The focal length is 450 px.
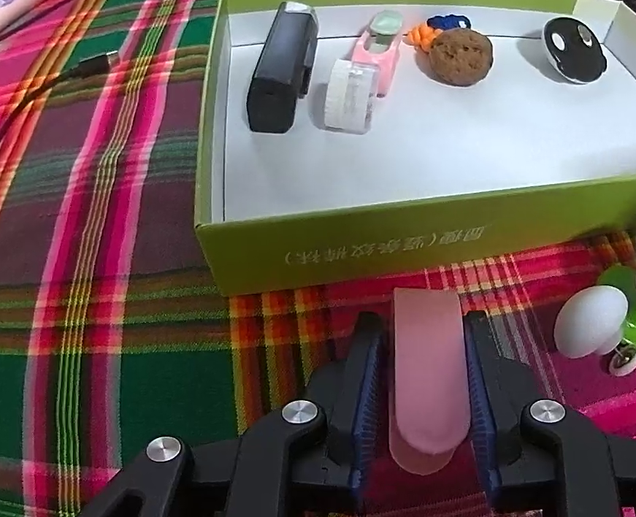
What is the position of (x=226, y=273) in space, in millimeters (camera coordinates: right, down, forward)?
(-26, 4, 126)

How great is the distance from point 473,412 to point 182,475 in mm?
58

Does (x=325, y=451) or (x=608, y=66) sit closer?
(x=325, y=451)

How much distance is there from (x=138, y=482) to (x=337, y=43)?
0.210 metres

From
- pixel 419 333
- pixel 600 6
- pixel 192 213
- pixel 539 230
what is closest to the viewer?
pixel 419 333

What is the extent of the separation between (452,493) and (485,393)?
42 millimetres

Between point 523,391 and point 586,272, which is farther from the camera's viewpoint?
point 586,272

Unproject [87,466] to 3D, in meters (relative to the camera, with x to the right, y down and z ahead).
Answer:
(-0.071, 0.062, 0.111)

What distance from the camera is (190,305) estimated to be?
0.138m

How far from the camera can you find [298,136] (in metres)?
0.175

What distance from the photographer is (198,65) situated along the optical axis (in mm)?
205

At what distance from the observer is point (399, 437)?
0.099 m

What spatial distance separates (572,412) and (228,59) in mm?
202

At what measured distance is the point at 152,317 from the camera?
0.448 feet

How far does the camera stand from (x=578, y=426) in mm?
68

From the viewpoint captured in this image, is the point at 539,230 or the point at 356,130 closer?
the point at 539,230

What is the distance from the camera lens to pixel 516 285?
138mm

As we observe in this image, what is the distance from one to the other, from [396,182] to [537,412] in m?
0.106

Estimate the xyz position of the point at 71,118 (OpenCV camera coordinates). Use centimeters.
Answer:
(-12.5, -6.3, 19.1)

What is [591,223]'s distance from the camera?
134 millimetres

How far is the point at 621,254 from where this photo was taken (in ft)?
0.465

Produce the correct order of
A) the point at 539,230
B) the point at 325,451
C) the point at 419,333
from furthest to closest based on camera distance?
the point at 539,230 > the point at 419,333 > the point at 325,451

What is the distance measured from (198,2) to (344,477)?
27.8cm
